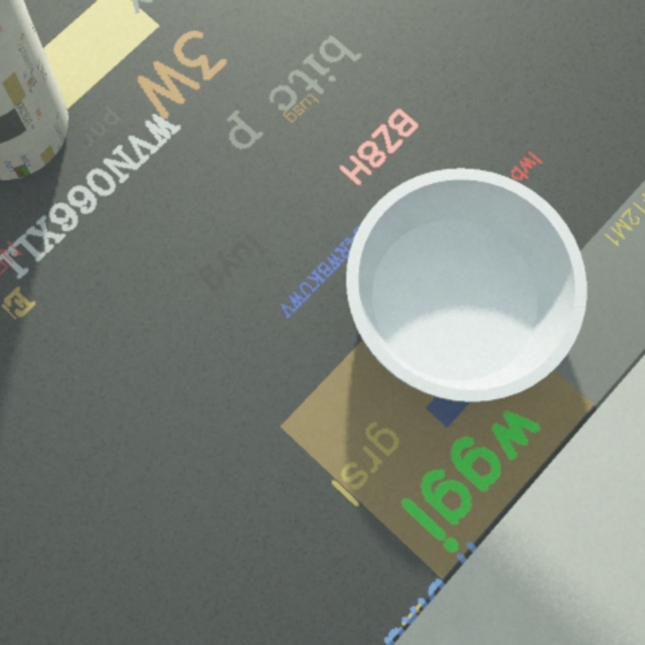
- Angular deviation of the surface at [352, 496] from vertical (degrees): 90
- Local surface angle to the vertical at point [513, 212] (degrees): 17
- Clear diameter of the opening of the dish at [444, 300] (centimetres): 9
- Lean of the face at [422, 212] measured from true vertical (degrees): 23
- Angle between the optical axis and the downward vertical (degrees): 14
